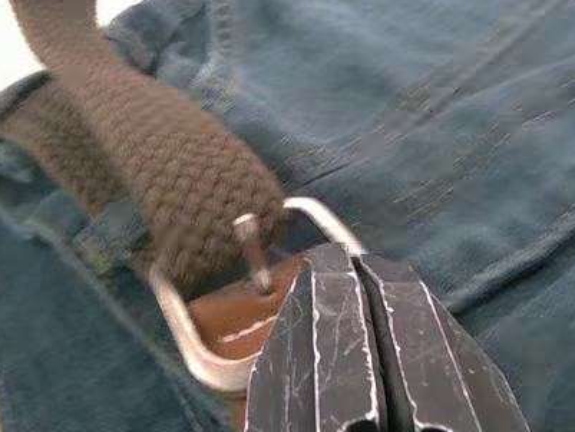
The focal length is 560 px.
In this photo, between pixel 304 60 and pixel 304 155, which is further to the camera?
pixel 304 60

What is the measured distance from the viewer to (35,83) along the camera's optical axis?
176 mm

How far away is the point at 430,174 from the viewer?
0.158 m

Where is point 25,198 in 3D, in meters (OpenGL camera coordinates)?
(-0.078, 0.005, -0.170)

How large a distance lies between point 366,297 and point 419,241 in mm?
69

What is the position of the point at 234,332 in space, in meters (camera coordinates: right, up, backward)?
(-0.010, -0.023, -0.113)

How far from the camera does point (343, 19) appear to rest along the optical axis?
23.0cm

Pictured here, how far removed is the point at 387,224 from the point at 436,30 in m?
0.102

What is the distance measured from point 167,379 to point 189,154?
5.1 cm

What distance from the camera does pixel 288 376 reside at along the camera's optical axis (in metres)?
0.065

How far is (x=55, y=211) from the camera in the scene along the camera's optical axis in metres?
0.161

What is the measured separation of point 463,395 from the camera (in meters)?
0.062

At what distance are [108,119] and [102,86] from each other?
1.7 centimetres

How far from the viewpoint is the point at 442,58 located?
199 mm

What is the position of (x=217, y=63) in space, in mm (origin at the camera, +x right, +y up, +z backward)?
(-28, 61, -226)

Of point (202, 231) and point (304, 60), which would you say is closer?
point (202, 231)

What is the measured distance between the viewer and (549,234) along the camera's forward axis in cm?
13.3

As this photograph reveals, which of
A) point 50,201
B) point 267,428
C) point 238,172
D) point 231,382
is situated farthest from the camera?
point 50,201

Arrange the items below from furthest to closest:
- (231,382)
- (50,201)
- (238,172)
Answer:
1. (50,201)
2. (238,172)
3. (231,382)

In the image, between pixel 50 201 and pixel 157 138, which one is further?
pixel 50 201

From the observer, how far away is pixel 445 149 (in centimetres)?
16.3

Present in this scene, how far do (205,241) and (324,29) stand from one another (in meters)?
0.140

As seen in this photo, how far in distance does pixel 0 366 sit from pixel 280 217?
0.083m
